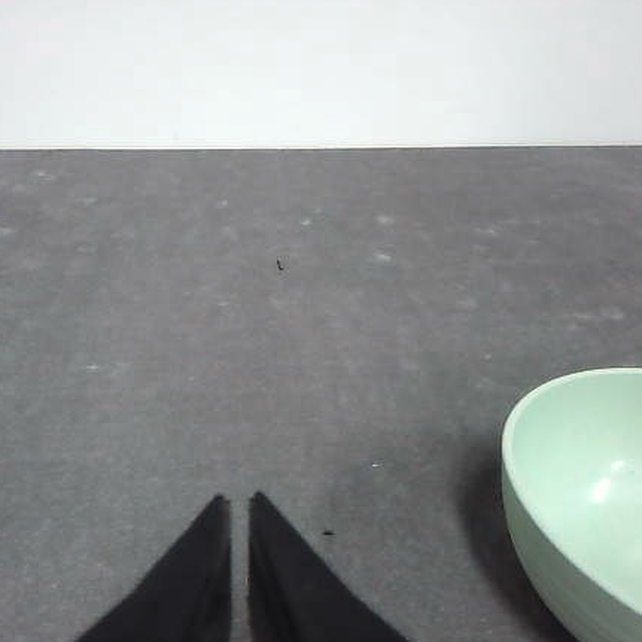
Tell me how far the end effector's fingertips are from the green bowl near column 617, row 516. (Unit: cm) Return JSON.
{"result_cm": 21.1}
